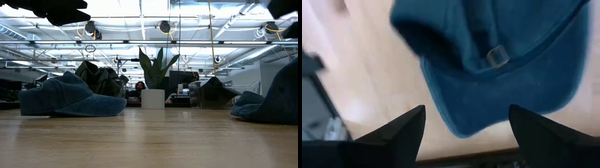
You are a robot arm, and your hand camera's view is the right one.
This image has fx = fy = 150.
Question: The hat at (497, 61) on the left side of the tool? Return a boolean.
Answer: false

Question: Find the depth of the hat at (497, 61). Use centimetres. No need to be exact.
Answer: 18 cm

